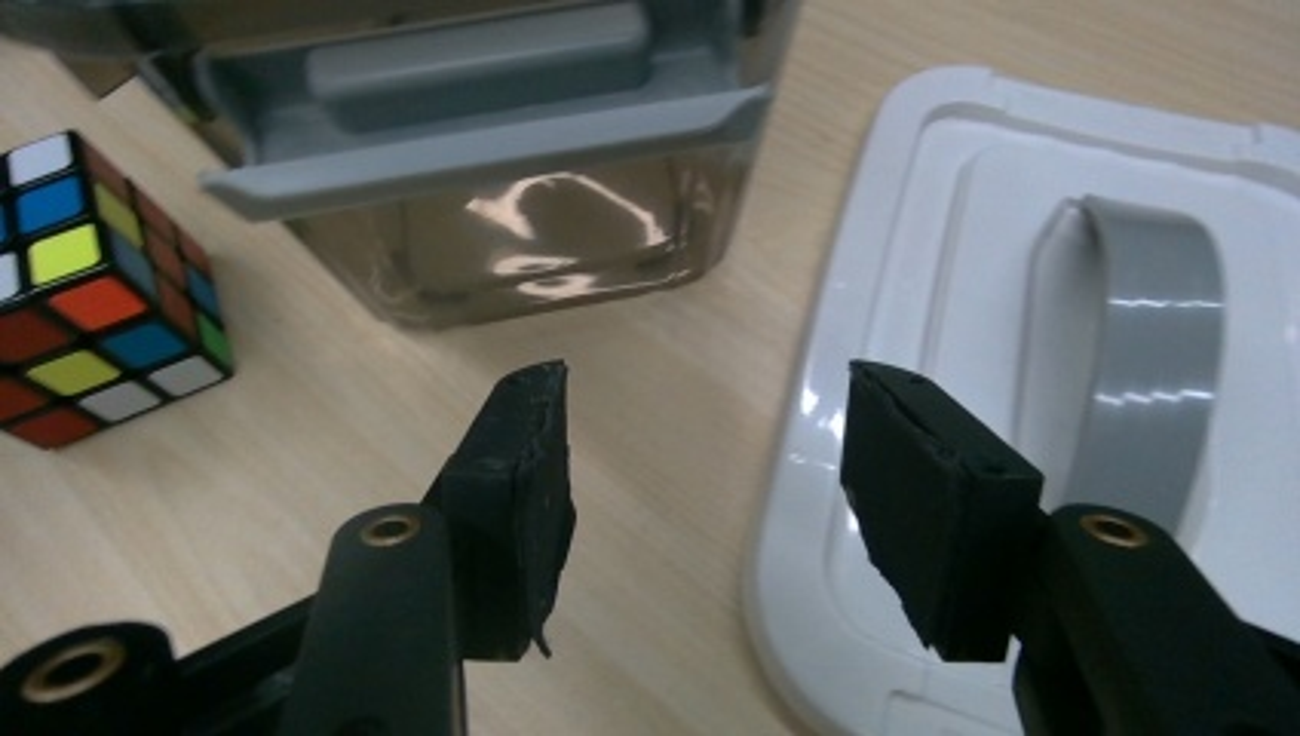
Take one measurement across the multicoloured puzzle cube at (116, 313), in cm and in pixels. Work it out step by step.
True size ≈ 7.3 cm
Endpoints: (116, 173), (116, 421)
Apparent size = 421 - 173 = 248 px
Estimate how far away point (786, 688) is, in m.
0.160
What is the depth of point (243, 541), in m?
0.186
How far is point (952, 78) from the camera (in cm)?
25.4
